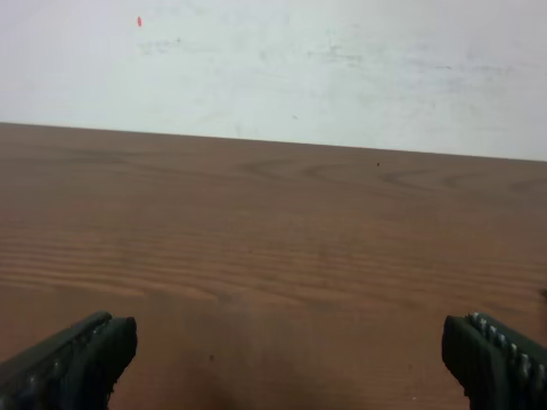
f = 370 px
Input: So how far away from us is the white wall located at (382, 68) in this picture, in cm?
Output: 54.3 cm
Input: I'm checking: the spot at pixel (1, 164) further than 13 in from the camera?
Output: yes
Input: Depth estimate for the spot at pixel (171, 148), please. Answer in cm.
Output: 58.1 cm
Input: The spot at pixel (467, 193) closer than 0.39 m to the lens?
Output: no
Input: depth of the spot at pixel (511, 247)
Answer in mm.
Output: 394 mm
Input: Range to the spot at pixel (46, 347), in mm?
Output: 73 mm
